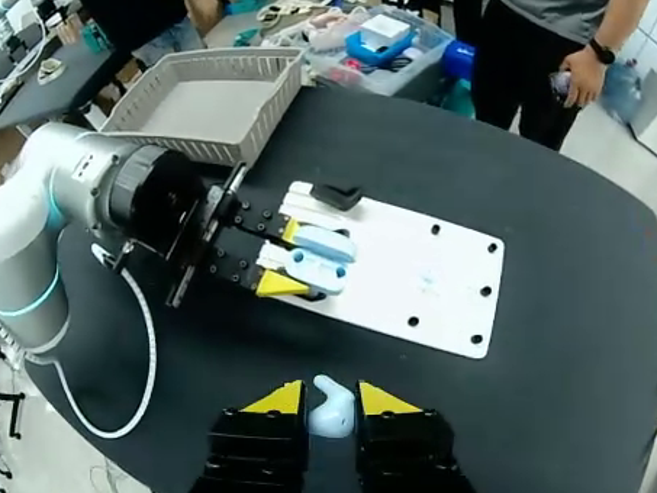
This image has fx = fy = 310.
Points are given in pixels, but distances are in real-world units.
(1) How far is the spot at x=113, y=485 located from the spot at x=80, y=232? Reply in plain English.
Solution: Best guess: 125.1 centimeters.
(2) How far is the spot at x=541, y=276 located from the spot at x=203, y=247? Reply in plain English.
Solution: Best guess: 41.1 centimeters.
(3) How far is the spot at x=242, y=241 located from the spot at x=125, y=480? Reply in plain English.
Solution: Best guess: 133.8 centimeters.
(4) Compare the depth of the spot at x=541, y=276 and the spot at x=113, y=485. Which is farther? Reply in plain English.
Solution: The spot at x=113, y=485, by depth.
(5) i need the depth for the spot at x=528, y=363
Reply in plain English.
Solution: 30.4 centimeters from the camera.
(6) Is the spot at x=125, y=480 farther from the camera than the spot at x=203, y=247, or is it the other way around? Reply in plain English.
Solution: The spot at x=125, y=480 is further away.
